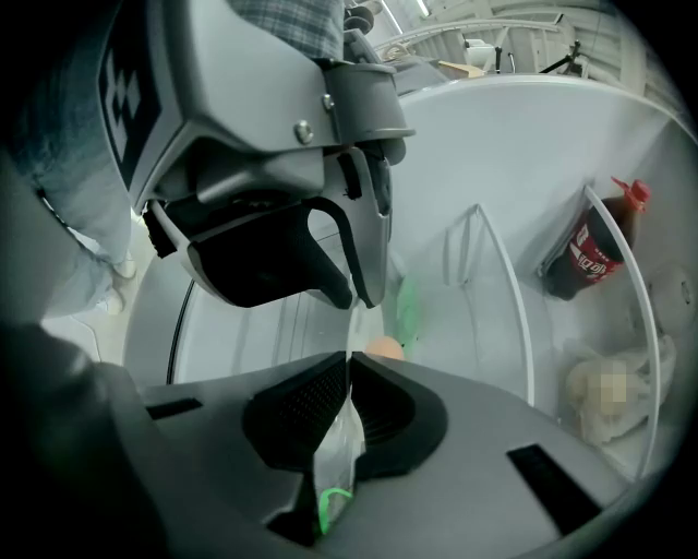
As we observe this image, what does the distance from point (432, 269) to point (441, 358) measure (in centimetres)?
21.6

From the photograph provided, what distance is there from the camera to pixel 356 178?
0.08 meters

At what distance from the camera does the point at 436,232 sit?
235mm

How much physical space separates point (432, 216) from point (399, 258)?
0.359 feet

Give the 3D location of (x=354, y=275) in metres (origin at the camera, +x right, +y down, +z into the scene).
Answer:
(0.003, -0.001, 0.116)

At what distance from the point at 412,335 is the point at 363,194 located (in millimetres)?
284

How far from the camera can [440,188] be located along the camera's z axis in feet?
0.55

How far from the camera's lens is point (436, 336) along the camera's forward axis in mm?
370

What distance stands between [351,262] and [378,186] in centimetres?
5.3

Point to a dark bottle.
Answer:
(594,257)

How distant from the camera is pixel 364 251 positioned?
106 mm

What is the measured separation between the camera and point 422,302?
1.376ft

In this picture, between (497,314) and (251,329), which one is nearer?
(251,329)

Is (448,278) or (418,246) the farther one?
(448,278)

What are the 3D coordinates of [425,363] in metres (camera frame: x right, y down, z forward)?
(0.184, 0.208, 0.356)

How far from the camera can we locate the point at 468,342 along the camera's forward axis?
1.073 feet

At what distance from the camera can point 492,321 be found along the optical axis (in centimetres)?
31.4

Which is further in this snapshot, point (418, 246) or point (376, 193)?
point (418, 246)
